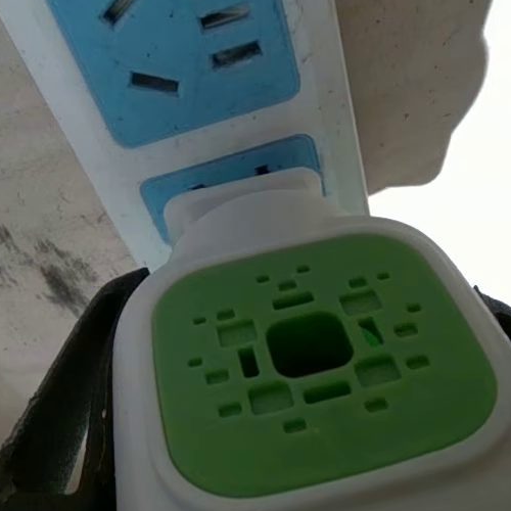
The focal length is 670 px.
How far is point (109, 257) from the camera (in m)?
0.177
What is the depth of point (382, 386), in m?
0.074
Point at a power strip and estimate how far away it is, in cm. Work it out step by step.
Location: (179, 49)
Endpoints: (55, 115), (344, 64)
Size in pixels = √((344 - 55)² + (115 - 64)²) = 293 px
True size ≈ 5.0 cm
Depth = focal length · true size / size in pixels = 670 · 5.0 / 293 = 11.4 cm
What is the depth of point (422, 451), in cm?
6.9
